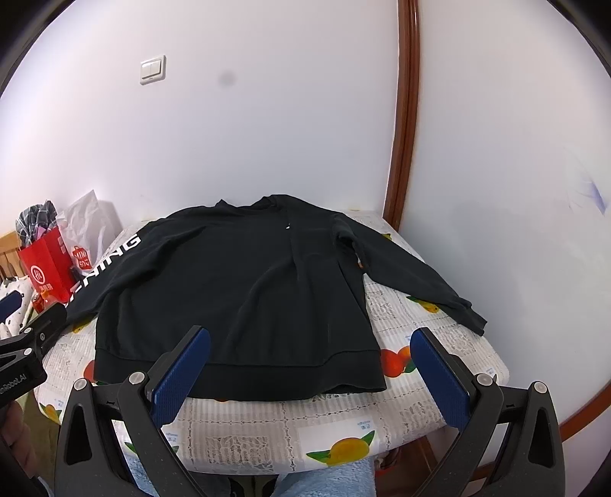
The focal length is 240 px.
Does the surface at (464, 89) sit beyond the 1 metre mark from the camera? no
Which is further into the scene, the surface at (375, 101) or the surface at (275, 356)? The surface at (375, 101), by depth.
How far is the surface at (457, 132) from where the picture was taken? No need to be exact. 0.48 metres from the camera.
How far does the surface at (275, 356) sit from the surface at (375, 101)? No need to be exact. 0.80 metres or so.
What's the z-distance of the surface at (277, 419) from the camera? No need to be exact. Estimated at 0.25 metres.
